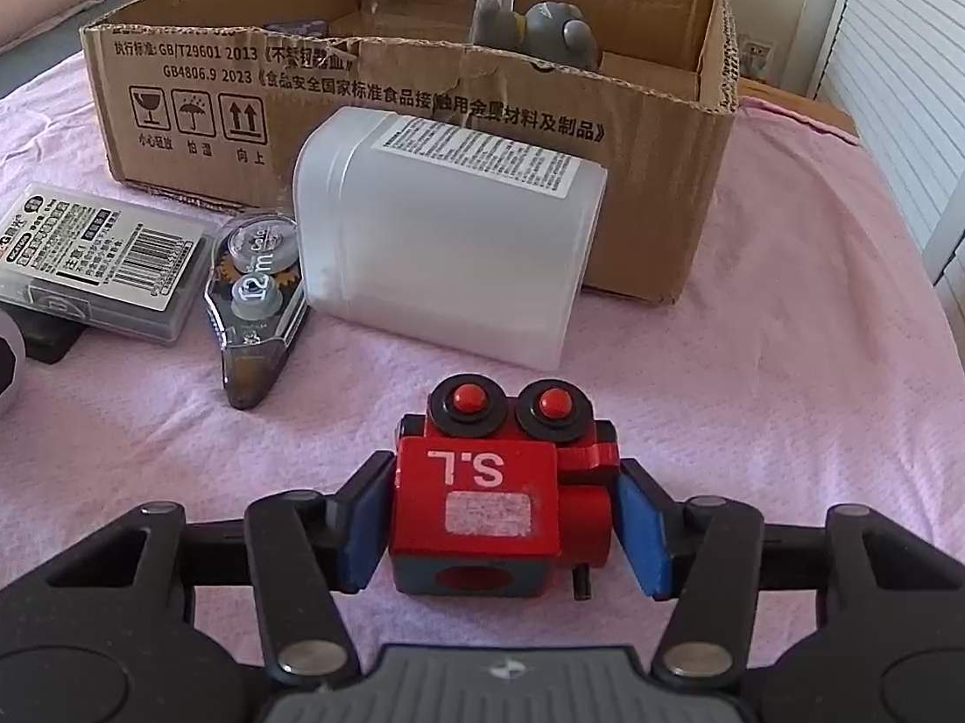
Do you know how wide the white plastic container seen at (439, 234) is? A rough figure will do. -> 3 inches
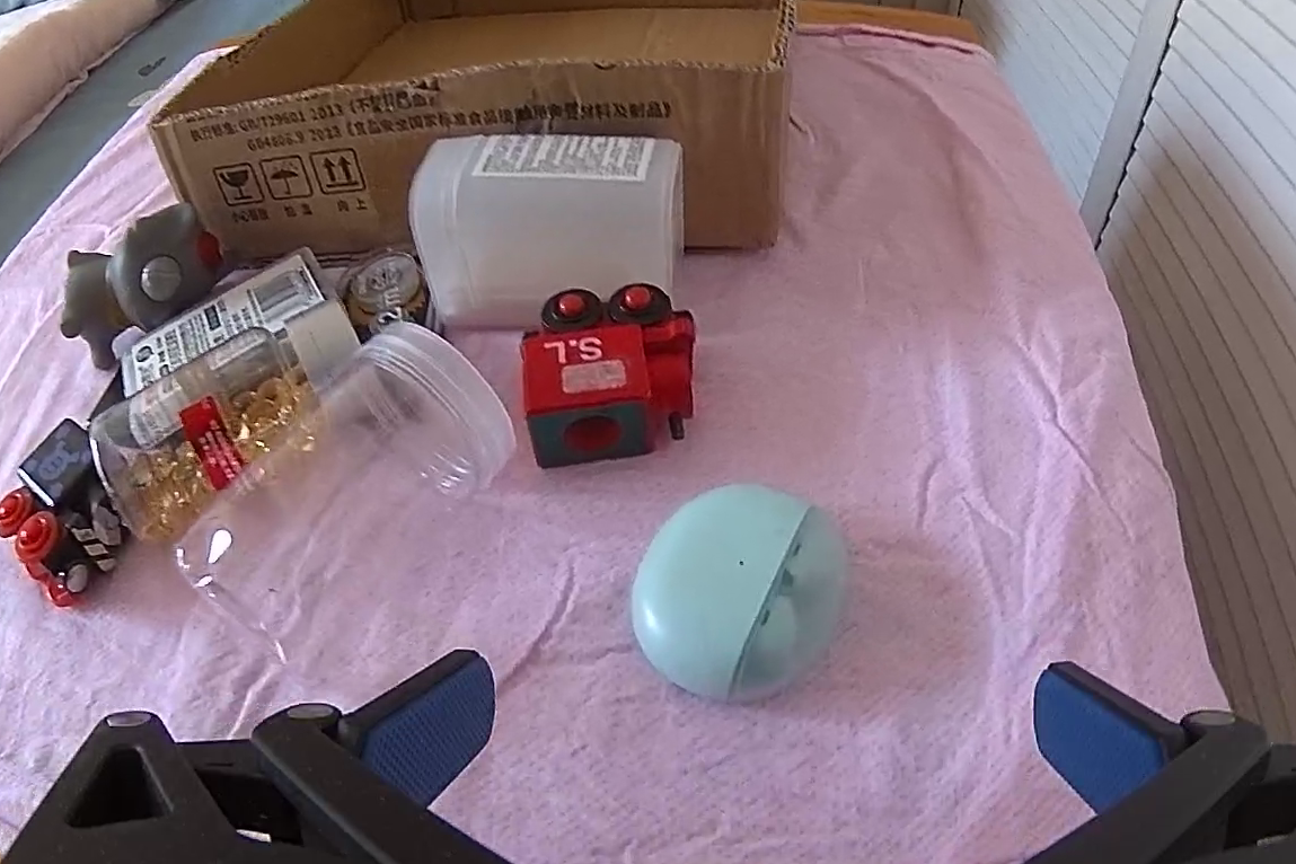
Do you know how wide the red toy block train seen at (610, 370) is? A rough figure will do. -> 2 inches
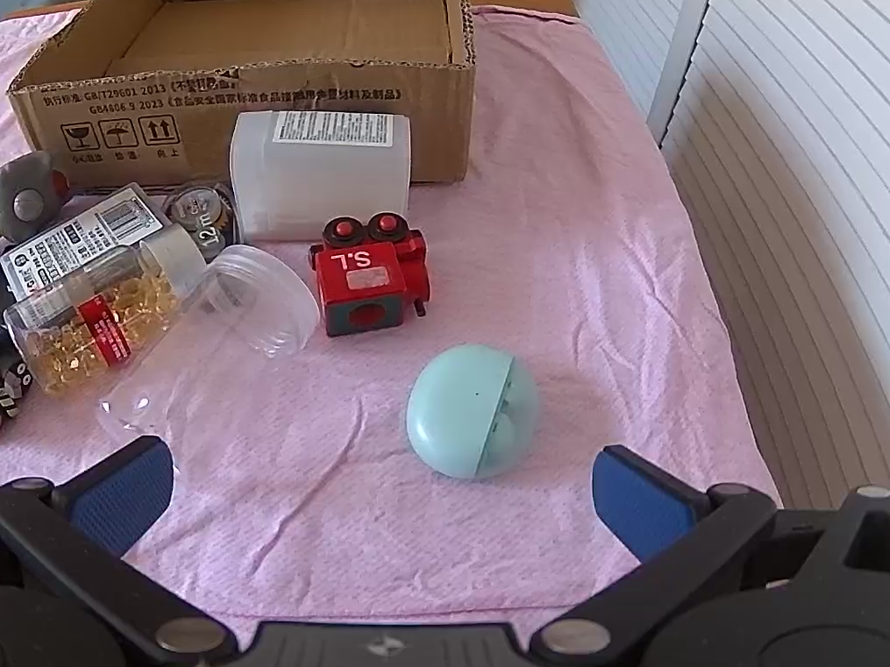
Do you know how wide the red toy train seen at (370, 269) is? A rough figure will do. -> 2 inches
